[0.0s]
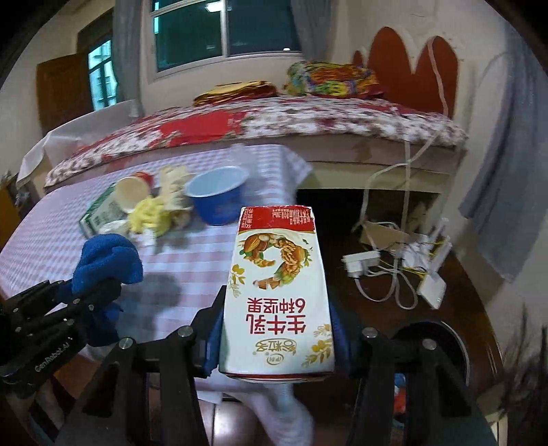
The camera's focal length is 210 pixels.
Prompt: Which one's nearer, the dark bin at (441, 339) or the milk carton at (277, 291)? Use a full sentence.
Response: Depth-wise, of the dark bin at (441, 339) and the milk carton at (277, 291), the nearer is the milk carton.

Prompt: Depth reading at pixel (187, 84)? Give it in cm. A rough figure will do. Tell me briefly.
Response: The distance between the lens and pixel (187, 84) is 159cm.

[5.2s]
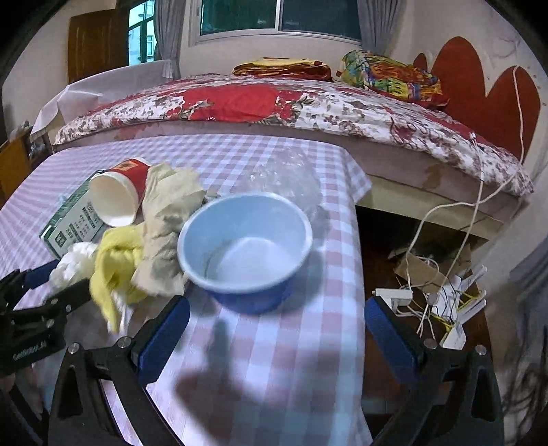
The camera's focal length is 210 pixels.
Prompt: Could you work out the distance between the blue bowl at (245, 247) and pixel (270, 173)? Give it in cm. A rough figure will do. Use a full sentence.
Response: In the real scene, the blue bowl at (245, 247) and pixel (270, 173) are separated by 7cm, point to point.

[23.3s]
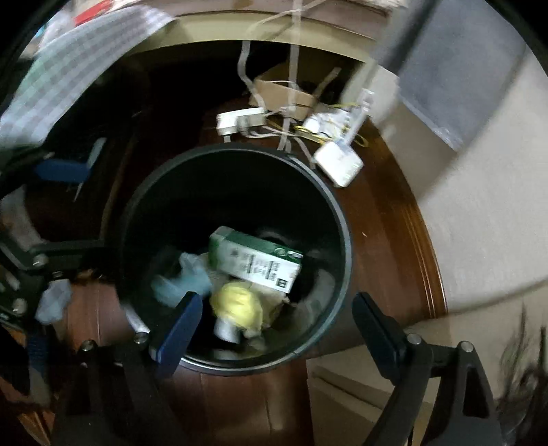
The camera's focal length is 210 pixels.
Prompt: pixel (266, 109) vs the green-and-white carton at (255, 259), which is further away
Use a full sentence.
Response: Depth comparison of pixel (266, 109) and the green-and-white carton at (255, 259): the farther is pixel (266, 109).

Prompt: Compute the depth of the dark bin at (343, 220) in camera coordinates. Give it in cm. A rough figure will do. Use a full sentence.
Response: In this image, the depth of the dark bin at (343, 220) is roughly 21cm.

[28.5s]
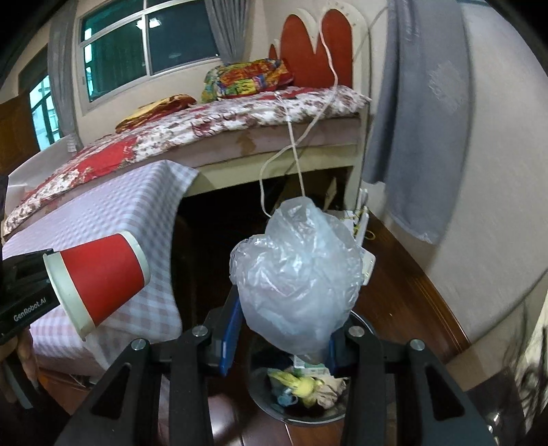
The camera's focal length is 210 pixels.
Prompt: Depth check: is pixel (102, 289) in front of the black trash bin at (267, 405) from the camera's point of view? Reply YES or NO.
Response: YES

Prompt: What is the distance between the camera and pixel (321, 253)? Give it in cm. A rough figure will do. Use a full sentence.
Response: The distance from the camera to pixel (321, 253) comes out to 8cm.

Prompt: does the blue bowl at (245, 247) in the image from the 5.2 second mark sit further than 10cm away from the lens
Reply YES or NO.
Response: YES

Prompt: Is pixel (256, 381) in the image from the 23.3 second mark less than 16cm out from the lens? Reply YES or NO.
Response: NO

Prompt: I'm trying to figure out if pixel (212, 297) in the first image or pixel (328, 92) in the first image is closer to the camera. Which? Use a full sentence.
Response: Checking pixel (212, 297) in the first image against pixel (328, 92) in the first image, the one with less depth is pixel (212, 297) in the first image.

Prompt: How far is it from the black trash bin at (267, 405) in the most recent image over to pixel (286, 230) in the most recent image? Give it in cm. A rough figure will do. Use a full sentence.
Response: The segment joining the black trash bin at (267, 405) in the most recent image and pixel (286, 230) in the most recent image has a length of 31cm.

